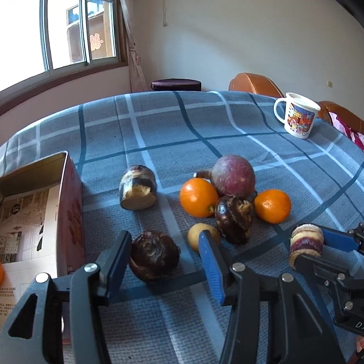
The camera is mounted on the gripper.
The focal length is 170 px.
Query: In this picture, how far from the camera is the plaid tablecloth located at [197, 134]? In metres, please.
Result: Maybe 0.315 metres.
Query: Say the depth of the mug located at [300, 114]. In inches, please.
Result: It's 12.5 inches away.
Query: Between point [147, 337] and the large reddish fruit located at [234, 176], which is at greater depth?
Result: the large reddish fruit located at [234, 176]
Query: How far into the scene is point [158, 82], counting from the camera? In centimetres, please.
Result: It's roughly 177.5 centimetres from the lens.
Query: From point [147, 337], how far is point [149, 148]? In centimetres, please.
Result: About 25.2 centimetres apart.
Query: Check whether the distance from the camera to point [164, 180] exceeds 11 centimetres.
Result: yes
